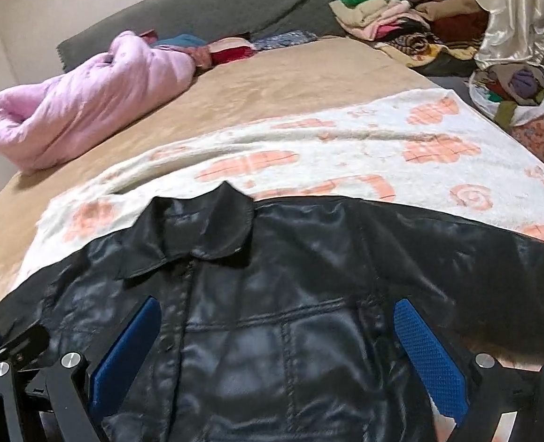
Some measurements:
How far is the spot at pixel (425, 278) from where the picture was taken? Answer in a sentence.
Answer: That's 8.5 inches.
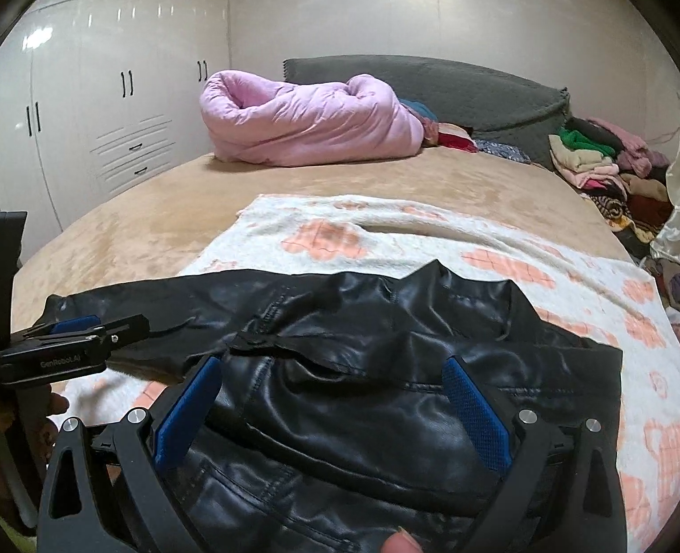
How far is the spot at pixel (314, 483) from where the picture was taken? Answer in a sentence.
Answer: That's 6.4 inches.
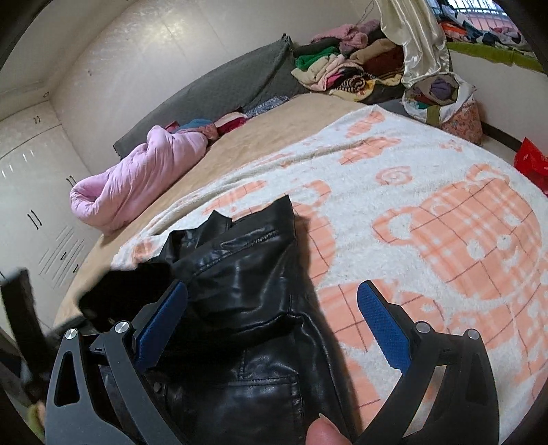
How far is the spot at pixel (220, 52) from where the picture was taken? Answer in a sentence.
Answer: That's 60.1 inches.
